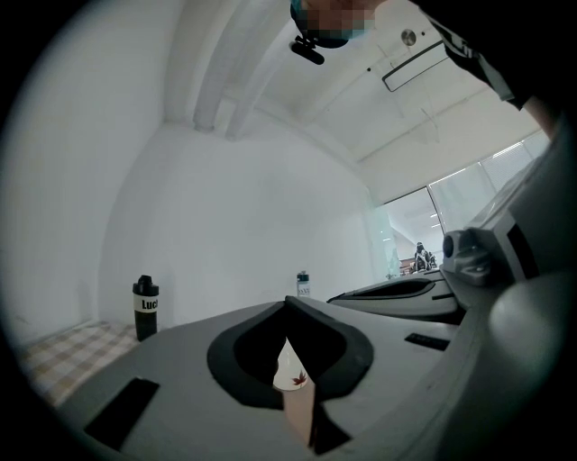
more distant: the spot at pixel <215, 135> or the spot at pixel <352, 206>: the spot at pixel <352, 206>
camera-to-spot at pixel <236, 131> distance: 75.0 centimetres
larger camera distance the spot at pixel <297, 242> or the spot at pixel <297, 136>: the spot at pixel <297, 136>
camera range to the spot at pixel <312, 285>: 84.4 centimetres
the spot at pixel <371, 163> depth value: 202.9 centimetres
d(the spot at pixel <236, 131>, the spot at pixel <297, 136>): 81.4 centimetres
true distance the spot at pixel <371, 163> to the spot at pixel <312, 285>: 233.9 centimetres
